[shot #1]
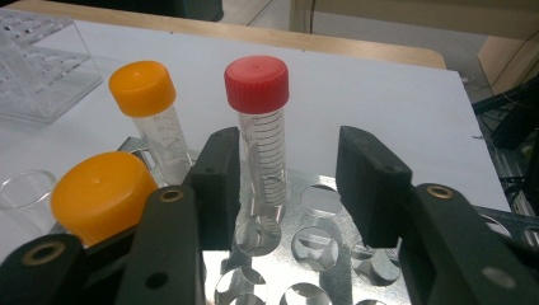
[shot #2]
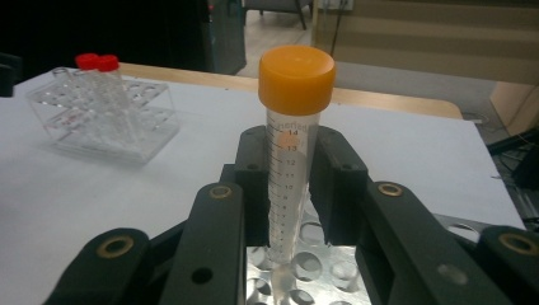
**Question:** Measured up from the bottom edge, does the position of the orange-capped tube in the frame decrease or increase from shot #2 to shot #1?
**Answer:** decrease

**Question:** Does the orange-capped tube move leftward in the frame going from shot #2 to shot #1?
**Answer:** yes

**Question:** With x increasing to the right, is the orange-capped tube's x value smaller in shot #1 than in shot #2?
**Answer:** yes

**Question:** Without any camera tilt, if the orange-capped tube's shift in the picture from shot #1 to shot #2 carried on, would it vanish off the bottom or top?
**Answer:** top

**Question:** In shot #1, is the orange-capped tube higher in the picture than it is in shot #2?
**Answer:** no

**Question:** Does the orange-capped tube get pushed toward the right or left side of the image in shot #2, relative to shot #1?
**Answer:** right

